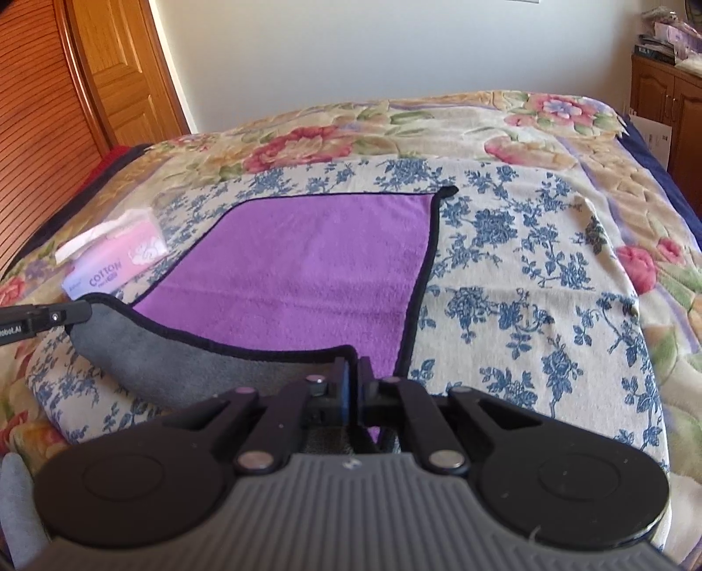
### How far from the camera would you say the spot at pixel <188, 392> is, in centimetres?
17.2 cm

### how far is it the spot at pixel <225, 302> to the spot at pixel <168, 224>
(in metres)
0.282 m

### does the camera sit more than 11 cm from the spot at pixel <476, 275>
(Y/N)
Y

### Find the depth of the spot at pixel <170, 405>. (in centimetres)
17.4 cm

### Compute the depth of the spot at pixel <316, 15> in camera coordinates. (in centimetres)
113.2 cm

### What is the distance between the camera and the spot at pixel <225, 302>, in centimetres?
27.7 cm

